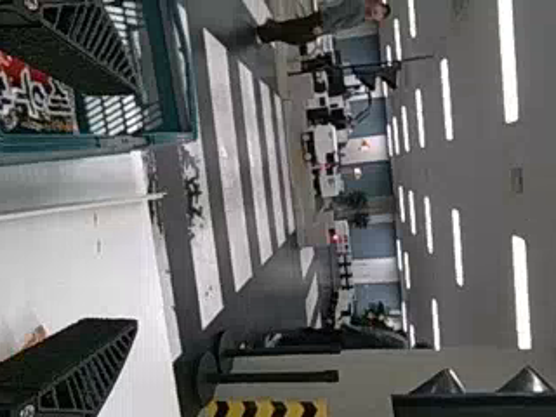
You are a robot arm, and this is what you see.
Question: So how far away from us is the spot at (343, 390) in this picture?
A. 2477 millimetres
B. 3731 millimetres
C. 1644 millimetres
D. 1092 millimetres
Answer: A.

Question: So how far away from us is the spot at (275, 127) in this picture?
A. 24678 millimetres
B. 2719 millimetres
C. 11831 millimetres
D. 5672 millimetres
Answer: D.

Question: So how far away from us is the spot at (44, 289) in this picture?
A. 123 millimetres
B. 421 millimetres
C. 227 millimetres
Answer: B.

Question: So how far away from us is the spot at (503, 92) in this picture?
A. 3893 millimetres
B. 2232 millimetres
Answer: A.

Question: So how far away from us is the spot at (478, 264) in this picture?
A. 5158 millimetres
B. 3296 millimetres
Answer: A.

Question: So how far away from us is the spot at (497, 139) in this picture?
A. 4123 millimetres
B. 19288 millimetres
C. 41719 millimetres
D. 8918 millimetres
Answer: A.

